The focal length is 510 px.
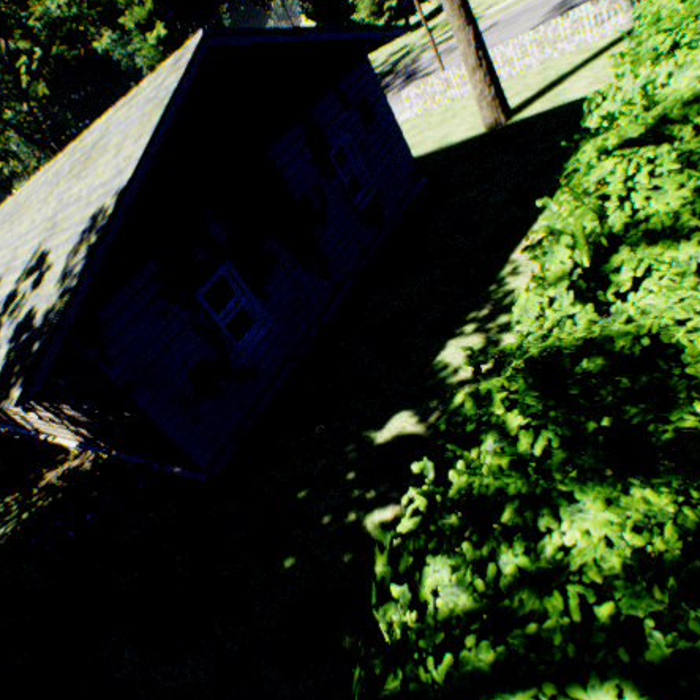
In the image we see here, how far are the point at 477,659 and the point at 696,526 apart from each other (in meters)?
1.38

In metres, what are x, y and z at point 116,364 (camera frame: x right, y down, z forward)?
(-3.68, 0.23, 7.62)

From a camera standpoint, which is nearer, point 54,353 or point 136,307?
point 54,353

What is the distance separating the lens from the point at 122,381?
7.68 meters

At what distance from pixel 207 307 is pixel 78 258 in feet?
7.83

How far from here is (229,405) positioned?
9.25m

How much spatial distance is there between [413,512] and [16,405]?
205 inches

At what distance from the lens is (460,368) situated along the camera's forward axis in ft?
26.6

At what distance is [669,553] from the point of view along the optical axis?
10.1 ft

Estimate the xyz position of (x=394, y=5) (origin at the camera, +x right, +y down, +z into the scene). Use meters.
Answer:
(3.40, -27.82, 42.13)

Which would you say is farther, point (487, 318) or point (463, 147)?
point (463, 147)

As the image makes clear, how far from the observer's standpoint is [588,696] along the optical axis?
8.30ft

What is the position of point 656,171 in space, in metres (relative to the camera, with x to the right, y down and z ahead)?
(3.08, -1.80, 5.50)

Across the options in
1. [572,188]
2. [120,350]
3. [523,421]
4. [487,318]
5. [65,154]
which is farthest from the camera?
[65,154]

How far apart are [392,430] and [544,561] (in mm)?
4610

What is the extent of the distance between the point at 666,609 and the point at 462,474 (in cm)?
134

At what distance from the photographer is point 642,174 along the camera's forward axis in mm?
5546

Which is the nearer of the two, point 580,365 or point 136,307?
point 580,365

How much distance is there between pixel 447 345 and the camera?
8.72 meters

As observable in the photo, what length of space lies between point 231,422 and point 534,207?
743 cm

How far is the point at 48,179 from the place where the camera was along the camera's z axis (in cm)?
1236

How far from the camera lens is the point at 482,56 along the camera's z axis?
54.3 ft

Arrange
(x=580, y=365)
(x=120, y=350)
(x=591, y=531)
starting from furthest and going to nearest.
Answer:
(x=120, y=350), (x=580, y=365), (x=591, y=531)
